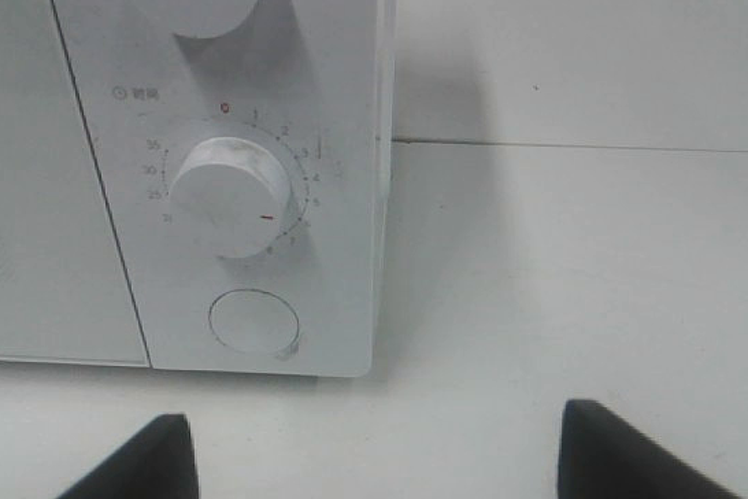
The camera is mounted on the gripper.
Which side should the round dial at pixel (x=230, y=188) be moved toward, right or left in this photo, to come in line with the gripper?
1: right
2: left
1: right
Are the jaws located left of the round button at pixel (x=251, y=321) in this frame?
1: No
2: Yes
1: No
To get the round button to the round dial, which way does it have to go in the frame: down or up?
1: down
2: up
2: up
